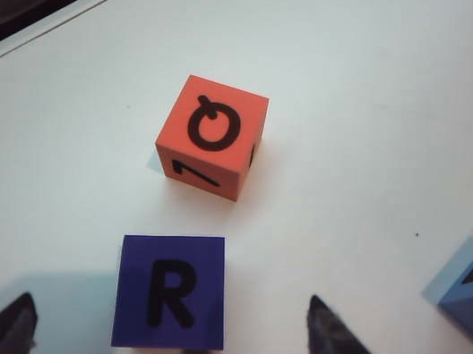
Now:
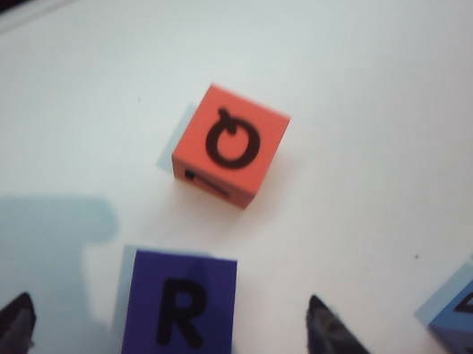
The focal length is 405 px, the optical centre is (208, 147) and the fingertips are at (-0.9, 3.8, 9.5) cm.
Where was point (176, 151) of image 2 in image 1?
[159, 138]
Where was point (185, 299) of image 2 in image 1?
[175, 279]
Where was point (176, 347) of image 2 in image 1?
[168, 327]
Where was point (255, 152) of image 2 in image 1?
[237, 133]
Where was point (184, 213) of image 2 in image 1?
[176, 209]
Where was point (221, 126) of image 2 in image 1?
[202, 112]
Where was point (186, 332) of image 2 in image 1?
[177, 312]
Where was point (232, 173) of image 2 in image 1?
[216, 155]
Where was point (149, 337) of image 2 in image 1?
[140, 320]
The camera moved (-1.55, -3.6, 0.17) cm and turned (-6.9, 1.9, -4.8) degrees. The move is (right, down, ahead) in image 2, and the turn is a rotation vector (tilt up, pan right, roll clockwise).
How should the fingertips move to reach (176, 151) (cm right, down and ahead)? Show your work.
In image 1: (159, 138)
Lens distortion: small
Without the rotation = (159, 138) rotated by (6.9, -1.9, 4.8) degrees = (148, 84)
Disparity in y = 84 − 151 = -67 px
Pixels from centre = 84 − 147 = -63 px
Depth = (focal length × move down − pixels from centre × move ahead) ÷ disparity = (405 × (-3.6) − (-63) × 0.17) ÷ (-67) = (-1458 − (-10.71)) ÷ (-67) = -1447.29 ÷ (-67) = 21.6 cm
Right of the camera = (x − centre x) × depth ÷ focal length = (176 − 208) × 21.6 ÷ 405 = -1.7 cm
Down from the camera = (y − centre y) × depth ÷ focal length = (151 − 147) × 21.6 ÷ 405 = 0.2 cm
From the fingertips = (right, down, depth) − fingertips = (-1.7, 0.2, 21.6) − (-0.9, 3.8, 9.5) = (-0.8, -3.6, 12.1) cm
Between the fingers? no
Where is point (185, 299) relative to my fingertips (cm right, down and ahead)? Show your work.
In image 1: (175, 279)
Lens distortion: small
Without the rotation = (175, 279) rotated by (6.9, -1.9, 4.8) degrees = (154, 224)
Disparity in y = 224 − 299 = -75 px
Pixels from centre = 224 − 147 = 77 px
Depth = (focal length × move down − pixels from centre × move ahead) ÷ disparity = (405 × (-3.6) − 77 × 0.17) ÷ (-75) = (-1458 − 13.09) ÷ (-75) = -1471.09 ÷ (-75) = 19.6 cm
Right of the camera = (x − centre x) × depth ÷ focal length = (185 − 208) × 19.6 ÷ 405 = -1.1 cm
Down from the camera = (y − centre y) × depth ÷ focal length = (299 − 147) × 19.6 ÷ 405 = 7.4 cm
From the fingertips = (right, down, depth) − fingertips = (-1.1, 7.4, 19.6) − (-0.9, 3.8, 9.5) = (-0.2, 3.6, 10.1) cm
Between the fingers? no
